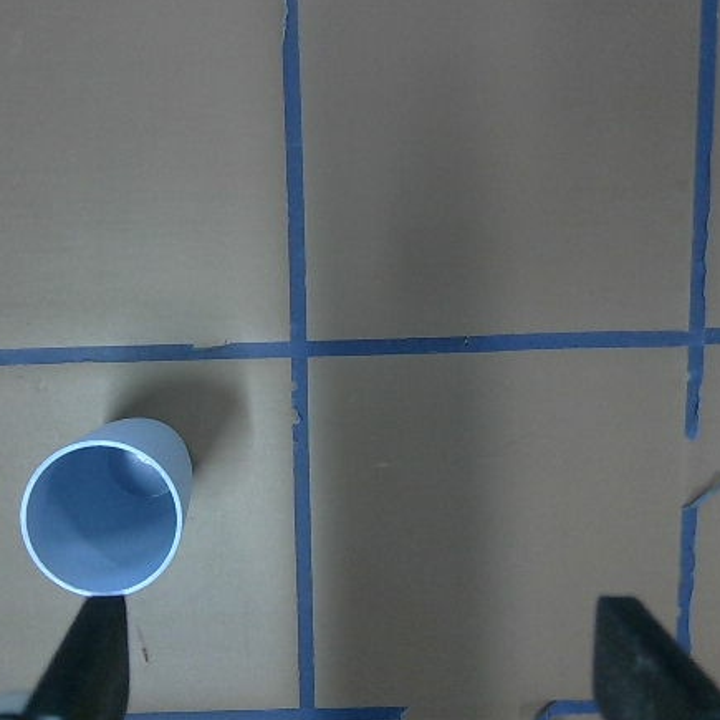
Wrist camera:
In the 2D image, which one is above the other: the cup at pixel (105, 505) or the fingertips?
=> the cup at pixel (105, 505)
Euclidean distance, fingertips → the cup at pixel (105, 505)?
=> 12.6 inches
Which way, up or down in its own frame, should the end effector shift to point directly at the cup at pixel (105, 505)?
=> down
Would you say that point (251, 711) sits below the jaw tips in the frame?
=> yes
